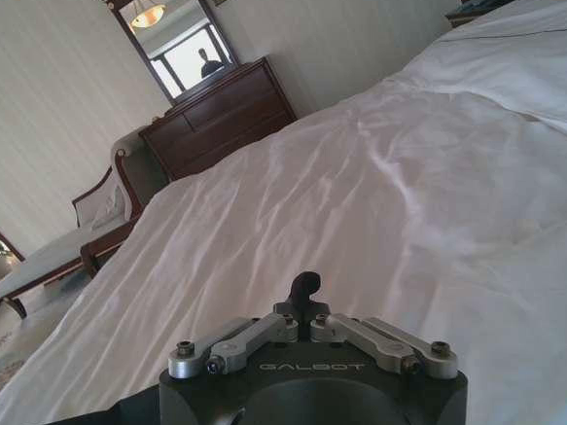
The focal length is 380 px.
Q1. Let me know whether pixel (33, 125) is farther from the camera than 7 m. Return a boolean.
A1. false

Q2. What's the distance to pixel (537, 300) from the camera position (metres)? Use a full sentence.
A2. The depth of pixel (537, 300) is 0.34 m.

Q3. Of the two, pixel (341, 65) and pixel (468, 276), which is closest to the camera? Use a full sentence.
A3. Of pixel (341, 65) and pixel (468, 276), the shallower in depth is pixel (468, 276).

Q4. Who's farther from the camera here, pixel (447, 22) or pixel (240, 171)? Use a full sentence.
A4. From the camera's viewpoint, the farther of pixel (447, 22) and pixel (240, 171) is pixel (447, 22).

Q5. If you measured straight from pixel (33, 125) to pixel (240, 171) with a ruler, what would you get (metres)? Use a full sentence.
A5. The real-world distance between pixel (33, 125) and pixel (240, 171) is approximately 3.10 m.

Q6. How far from the camera would you say pixel (207, 55) is (metres)? Use a full sentence.
A6. The estimated depth of pixel (207, 55) from the camera is 3.20 m.

Q7. How far is pixel (207, 55) to pixel (341, 65) (metres)? Use a full sentence.
A7. The Euclidean distance from pixel (207, 55) to pixel (341, 65) measures 1.13 m.

